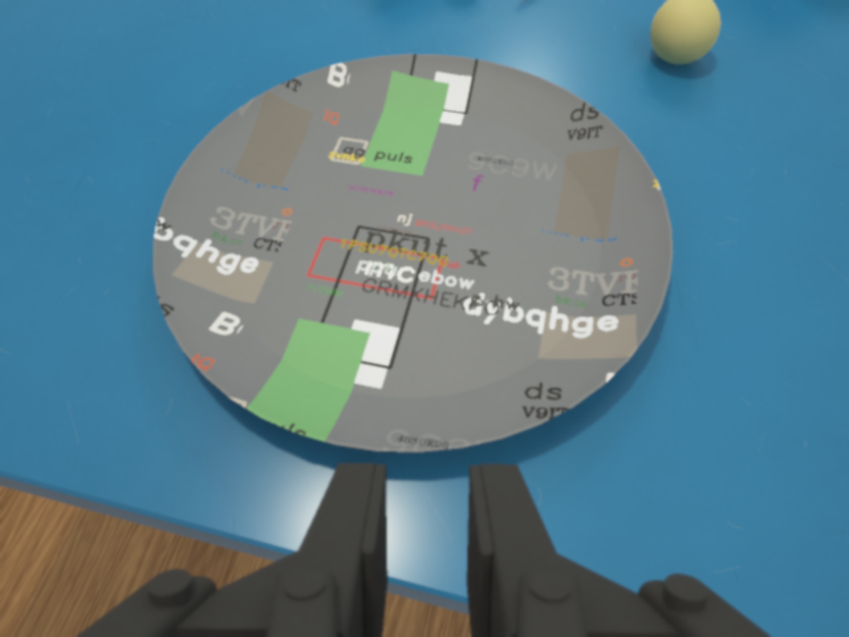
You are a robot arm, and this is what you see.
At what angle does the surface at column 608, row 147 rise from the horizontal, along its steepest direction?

28 deg

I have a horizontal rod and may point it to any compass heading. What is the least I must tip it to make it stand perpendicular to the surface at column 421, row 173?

90 deg

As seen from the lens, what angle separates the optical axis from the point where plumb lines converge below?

33 deg

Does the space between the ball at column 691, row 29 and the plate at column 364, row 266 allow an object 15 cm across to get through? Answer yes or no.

no

